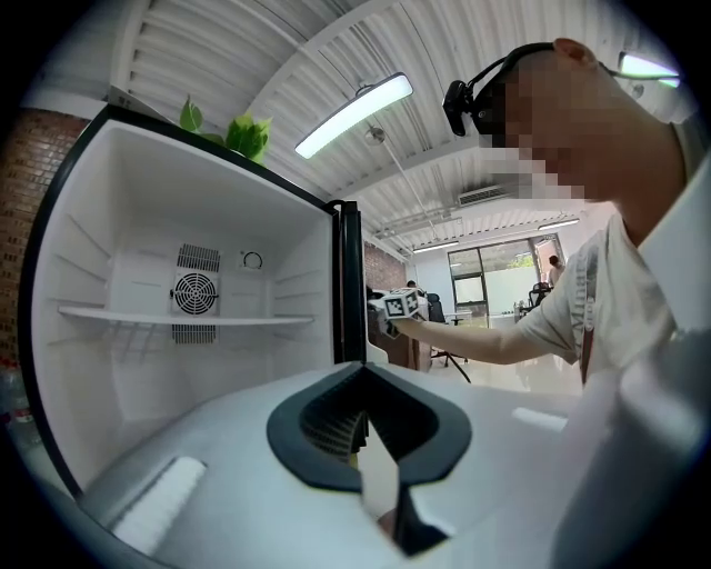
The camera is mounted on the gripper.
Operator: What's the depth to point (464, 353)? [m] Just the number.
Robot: 0.392
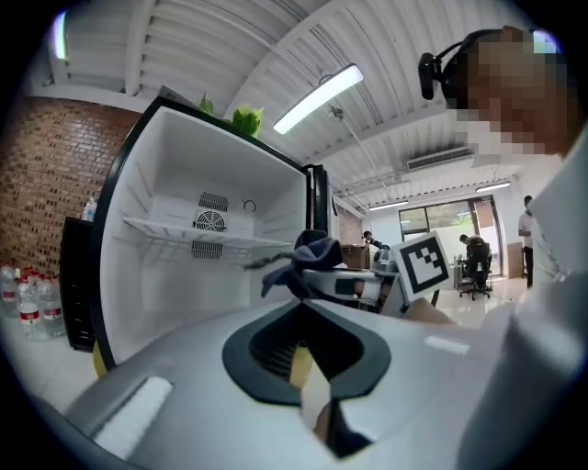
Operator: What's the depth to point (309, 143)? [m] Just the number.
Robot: 2.210
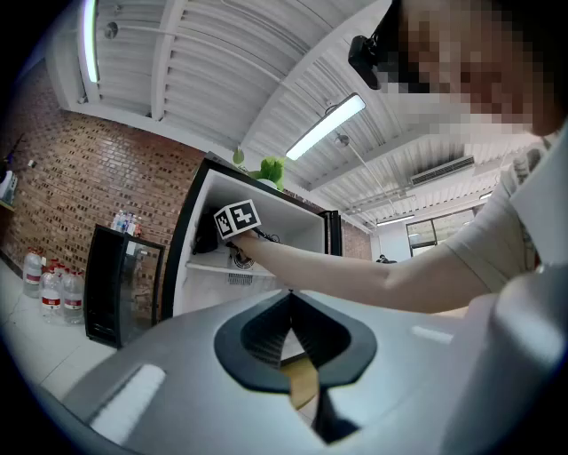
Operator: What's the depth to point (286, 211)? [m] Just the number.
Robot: 0.407
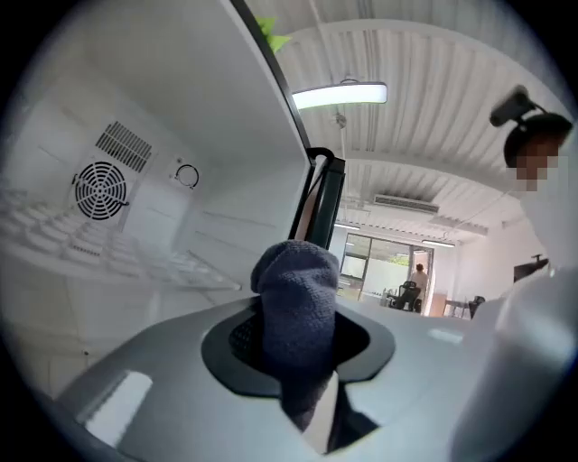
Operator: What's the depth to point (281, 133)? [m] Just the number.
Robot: 0.141
